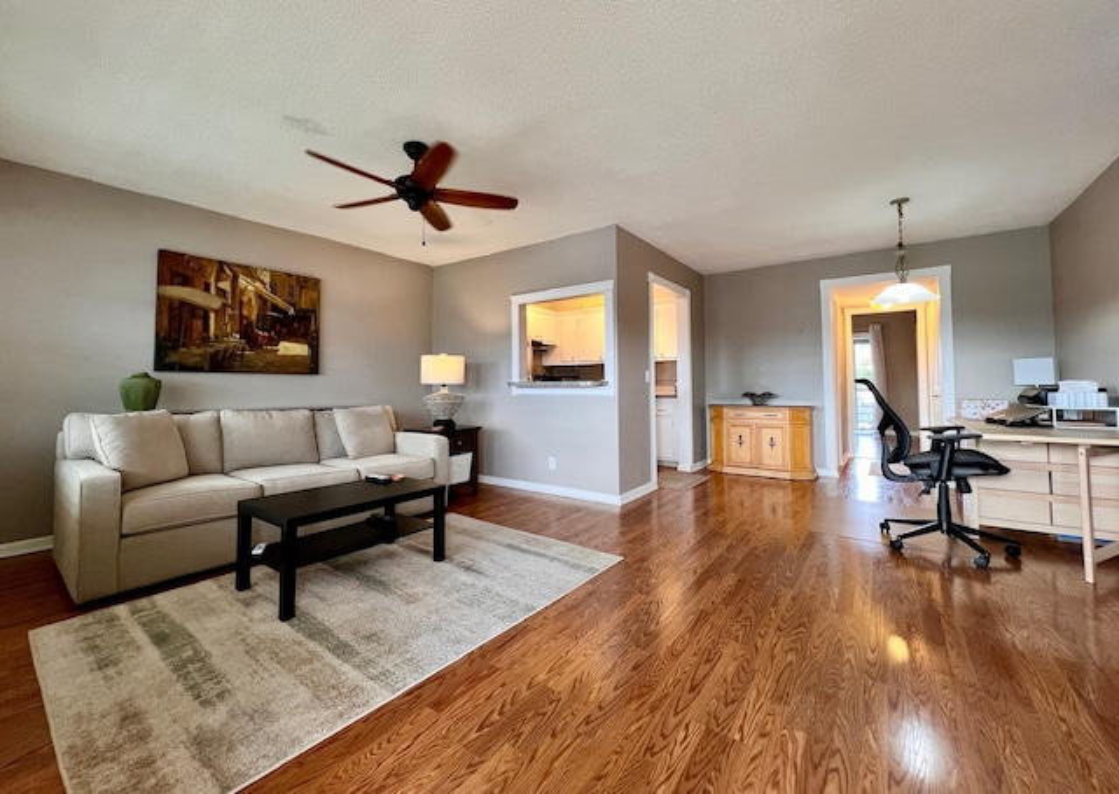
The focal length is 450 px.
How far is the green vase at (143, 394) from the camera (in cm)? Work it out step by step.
Edge pixels: (119, 390), (161, 390)
Real size ≈ 28.7 cm
Size in the image = 161 - 119 = 42 px
Distance = focal length * real size / size in the image = 450 * 28.7 / 42 = 307.5 cm
